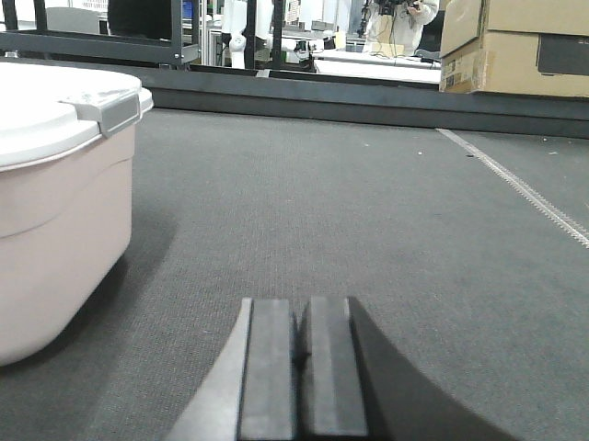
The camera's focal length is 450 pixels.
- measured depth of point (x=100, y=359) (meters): 0.29
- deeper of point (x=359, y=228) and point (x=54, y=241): point (x=359, y=228)
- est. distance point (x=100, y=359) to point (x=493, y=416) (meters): 0.25
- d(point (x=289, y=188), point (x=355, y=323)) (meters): 0.51
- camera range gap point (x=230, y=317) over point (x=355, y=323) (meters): 0.25
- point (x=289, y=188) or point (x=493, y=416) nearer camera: point (x=493, y=416)
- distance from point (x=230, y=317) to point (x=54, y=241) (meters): 0.14
